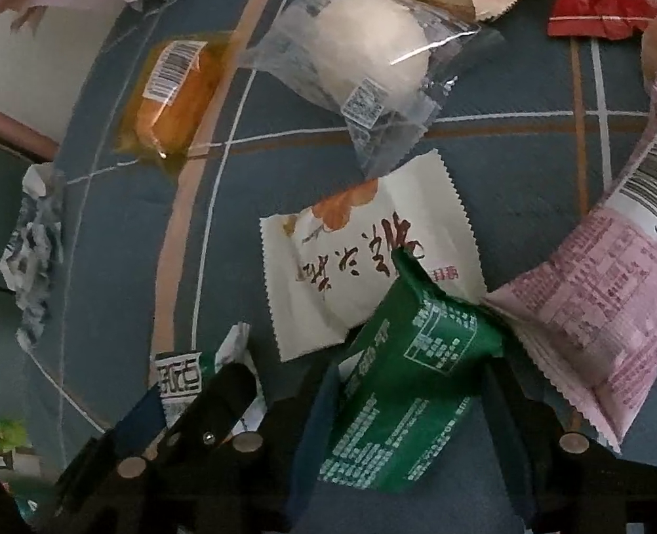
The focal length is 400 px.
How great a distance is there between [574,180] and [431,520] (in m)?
0.139

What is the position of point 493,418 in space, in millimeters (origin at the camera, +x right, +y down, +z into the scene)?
(40, 39, 91)

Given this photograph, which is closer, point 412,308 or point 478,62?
point 412,308

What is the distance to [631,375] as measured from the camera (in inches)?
3.14

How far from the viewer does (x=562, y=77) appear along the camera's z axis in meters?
0.131

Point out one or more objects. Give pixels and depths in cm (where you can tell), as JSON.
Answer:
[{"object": "dark green packet", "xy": [412, 388], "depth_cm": 10.5}, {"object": "orange flower", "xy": [342, 208], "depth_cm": 15.3}, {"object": "pink packet", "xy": [648, 269], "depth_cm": 7.8}, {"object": "clear-wrapped bun", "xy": [372, 46]}, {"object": "biscuit packet", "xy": [179, 378], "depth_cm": 17.8}]

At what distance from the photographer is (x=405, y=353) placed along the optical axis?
10.2 cm

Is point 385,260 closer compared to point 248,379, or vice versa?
point 385,260

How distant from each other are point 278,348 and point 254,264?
0.167 ft

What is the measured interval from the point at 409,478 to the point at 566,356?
6.8 centimetres

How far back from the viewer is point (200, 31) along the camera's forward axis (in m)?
0.304

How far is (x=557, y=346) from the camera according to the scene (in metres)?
0.095

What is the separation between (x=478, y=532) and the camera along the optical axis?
0.115m

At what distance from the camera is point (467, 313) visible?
0.102 metres

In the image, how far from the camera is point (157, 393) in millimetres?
194

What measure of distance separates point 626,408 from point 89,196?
0.437 m

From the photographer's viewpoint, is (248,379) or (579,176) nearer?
(579,176)

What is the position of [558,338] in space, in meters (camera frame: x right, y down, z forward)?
(0.061, 0.020, 0.094)
